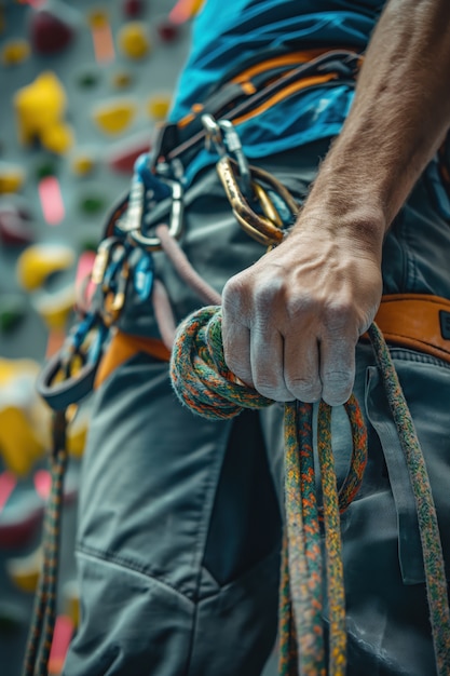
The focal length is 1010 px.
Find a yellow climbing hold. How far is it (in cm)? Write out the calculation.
Pixel: (43, 113)
Edge pixels: (38, 76), (52, 151)
Size in pixels = √((52 − 38)² + (151 − 76)²) = 76 px
True size ≈ 18.9 cm
Depth = focal length × true size / size in pixels = 1010 × 18.9 / 76 = 251.2 cm
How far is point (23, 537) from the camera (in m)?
1.964
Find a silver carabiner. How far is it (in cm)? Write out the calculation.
Pixel: (159, 219)
Edge pixels: (141, 246), (181, 187)
Size in pixels = √((181 − 141)² + (246 − 187)²) = 71 px
True size ≈ 8.3 cm
Depth = focal length × true size / size in pixels = 1010 × 8.3 / 71 = 118.1 cm
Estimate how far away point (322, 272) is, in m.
0.912
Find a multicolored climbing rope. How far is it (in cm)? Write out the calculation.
Pixel: (49, 560)
Edge pixels: (38, 675), (64, 411)
Size in pixels = √((64 − 38)² + (675 − 411)²) = 265 px
True size ≈ 31.0 cm
Depth = focal length × true size / size in pixels = 1010 × 31.0 / 265 = 118.2 cm
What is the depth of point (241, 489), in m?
1.192
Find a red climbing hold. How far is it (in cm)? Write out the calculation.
Pixel: (50, 31)
Edge pixels: (36, 11), (62, 49)
Size in pixels = √((62 − 36)² + (49 − 11)²) = 46 px
True size ≈ 11.7 cm
Depth = focal length × true size / size in pixels = 1010 × 11.7 / 46 = 256.9 cm
